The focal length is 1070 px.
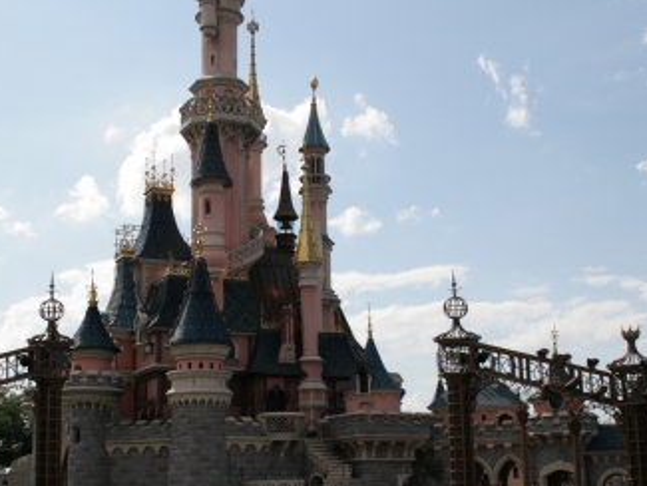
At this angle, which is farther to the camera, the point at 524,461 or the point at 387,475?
the point at 387,475

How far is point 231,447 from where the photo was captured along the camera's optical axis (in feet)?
139

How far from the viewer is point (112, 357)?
45372 millimetres

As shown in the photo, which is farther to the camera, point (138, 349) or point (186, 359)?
point (138, 349)

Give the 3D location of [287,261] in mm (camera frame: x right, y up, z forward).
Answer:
(-1710, -900, 50558)

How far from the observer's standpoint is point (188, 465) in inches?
1546

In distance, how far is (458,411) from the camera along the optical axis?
91.3ft

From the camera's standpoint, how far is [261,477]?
4237 cm

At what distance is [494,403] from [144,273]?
62.9 feet

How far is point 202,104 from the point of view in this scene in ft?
168

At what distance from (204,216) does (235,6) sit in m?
11.7

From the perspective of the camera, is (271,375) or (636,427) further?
(271,375)

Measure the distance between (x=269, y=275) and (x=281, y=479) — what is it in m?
10.6

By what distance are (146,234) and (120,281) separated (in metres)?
2.68

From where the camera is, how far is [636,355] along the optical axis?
25.5 metres

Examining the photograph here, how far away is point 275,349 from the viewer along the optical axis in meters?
46.6

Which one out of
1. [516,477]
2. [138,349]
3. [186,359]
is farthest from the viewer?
[516,477]

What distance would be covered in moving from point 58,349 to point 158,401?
19077mm

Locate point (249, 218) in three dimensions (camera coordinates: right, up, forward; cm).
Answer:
(-369, 124, 5325)

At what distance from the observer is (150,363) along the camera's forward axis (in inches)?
1824

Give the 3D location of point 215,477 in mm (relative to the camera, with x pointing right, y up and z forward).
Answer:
(-4000, -8693, 39416)

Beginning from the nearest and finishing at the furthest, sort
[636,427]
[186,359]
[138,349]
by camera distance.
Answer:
[636,427], [186,359], [138,349]

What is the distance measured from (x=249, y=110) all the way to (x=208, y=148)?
15.1 ft
